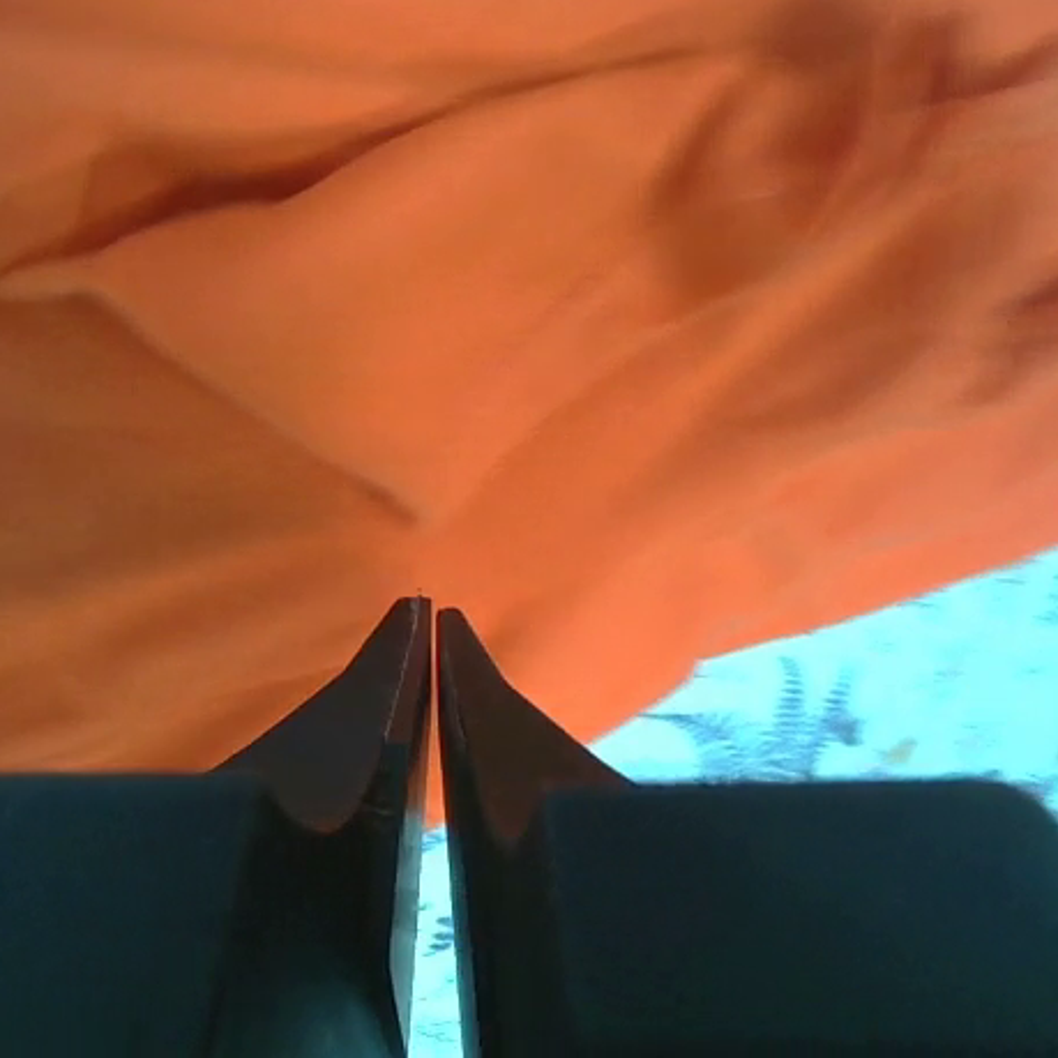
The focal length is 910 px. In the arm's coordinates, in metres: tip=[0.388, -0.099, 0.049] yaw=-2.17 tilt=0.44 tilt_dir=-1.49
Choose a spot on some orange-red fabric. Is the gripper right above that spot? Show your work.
Orange-red fabric: pixel (662, 310)
Where the gripper would land: (396, 562)
Gap right in the image ≈ 0.051 m
Gap up in the image ≈ 0.039 m
Image right, in the arm's axes = (cos(yaw), sin(yaw)) = (cos(-2.17), sin(-2.17)) = (-0.564, -0.826)
Image up, in the arm's axes = (-sin(yaw), cos(yaw)) = (0.826, -0.564)
Move = gap right · image right + gap up · image up = 0.051 · (-0.564, -0.826) + 0.039 · (0.826, -0.564) = (0.003, -0.064) m
New position = tip + move = (0.388, -0.099) + (0.003, -0.064) = (0.391, -0.163) m
Length of the move = √(0.003² + (-0.064)²) = 0.064 m
Lined up (within 0.02 m)? 0.064 ≥ 0.02, so no
